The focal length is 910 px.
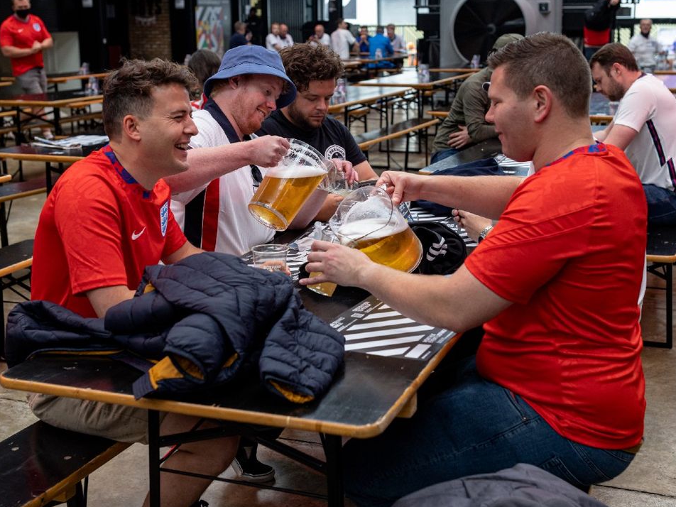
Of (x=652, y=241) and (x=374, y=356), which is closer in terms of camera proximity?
(x=374, y=356)

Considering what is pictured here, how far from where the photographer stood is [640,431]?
2000mm

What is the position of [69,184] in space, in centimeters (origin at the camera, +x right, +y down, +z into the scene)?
(-65, -17, 219)

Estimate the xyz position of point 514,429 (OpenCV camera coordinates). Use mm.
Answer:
(377, 376, 1952)

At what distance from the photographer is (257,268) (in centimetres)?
191

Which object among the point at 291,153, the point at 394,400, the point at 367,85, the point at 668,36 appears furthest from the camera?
the point at 668,36

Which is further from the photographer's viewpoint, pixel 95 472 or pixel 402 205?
pixel 95 472

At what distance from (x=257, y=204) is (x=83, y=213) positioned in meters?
0.45

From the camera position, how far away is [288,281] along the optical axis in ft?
6.19

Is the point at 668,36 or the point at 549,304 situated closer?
the point at 549,304

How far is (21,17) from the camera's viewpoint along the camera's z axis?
10.2 meters

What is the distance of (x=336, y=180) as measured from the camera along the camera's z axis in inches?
114

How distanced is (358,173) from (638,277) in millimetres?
1927

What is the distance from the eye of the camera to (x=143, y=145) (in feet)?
7.63

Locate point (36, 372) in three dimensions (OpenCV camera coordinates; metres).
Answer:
(-0.63, 0.25, 1.87)

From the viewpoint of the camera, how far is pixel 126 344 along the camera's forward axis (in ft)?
6.02

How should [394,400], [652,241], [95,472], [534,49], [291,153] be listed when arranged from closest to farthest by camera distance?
[394,400], [534,49], [291,153], [95,472], [652,241]

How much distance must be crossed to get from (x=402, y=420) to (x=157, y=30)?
17455mm

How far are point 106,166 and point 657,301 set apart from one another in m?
3.58

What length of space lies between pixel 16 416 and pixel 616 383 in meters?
2.50

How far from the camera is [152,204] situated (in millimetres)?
2386

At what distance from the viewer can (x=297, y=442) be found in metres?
3.35

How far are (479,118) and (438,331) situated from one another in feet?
13.2
